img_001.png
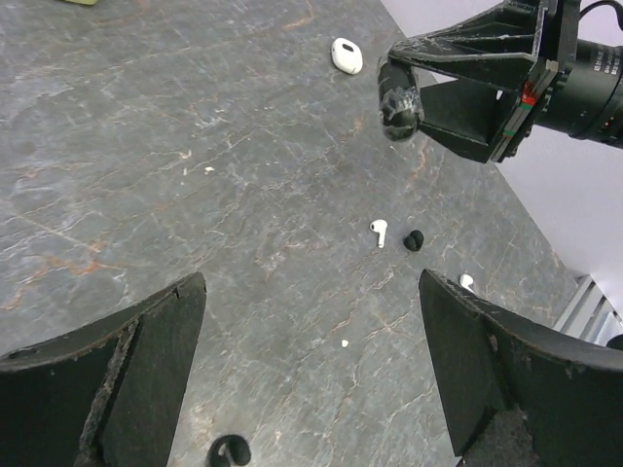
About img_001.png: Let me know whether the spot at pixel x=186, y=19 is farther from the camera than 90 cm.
no
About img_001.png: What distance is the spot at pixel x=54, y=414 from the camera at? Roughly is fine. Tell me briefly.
Roughly 6 cm.
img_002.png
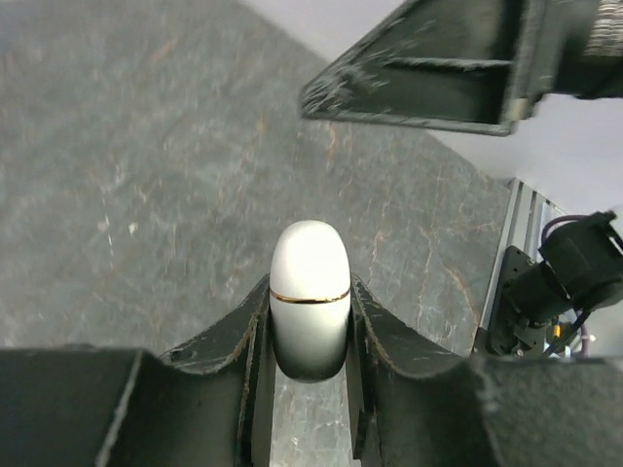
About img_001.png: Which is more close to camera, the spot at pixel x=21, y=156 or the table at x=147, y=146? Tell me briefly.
The spot at pixel x=21, y=156 is closest.
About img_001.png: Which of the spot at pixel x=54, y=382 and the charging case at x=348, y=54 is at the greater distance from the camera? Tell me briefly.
The charging case at x=348, y=54 is further.
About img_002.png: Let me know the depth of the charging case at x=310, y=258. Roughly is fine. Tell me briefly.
It's about 11 cm away.
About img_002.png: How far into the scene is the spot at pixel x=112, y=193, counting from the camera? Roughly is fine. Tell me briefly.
Around 36 cm.
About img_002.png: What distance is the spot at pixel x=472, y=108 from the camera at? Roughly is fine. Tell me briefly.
Roughly 14 cm from the viewpoint.
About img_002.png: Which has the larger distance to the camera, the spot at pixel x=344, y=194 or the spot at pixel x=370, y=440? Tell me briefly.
It would be the spot at pixel x=344, y=194.
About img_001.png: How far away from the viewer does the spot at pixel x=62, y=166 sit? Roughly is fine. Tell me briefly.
Around 29 cm.
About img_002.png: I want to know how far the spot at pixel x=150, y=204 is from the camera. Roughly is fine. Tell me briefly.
The depth is 37 cm.
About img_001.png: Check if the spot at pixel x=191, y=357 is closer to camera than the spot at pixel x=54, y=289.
yes
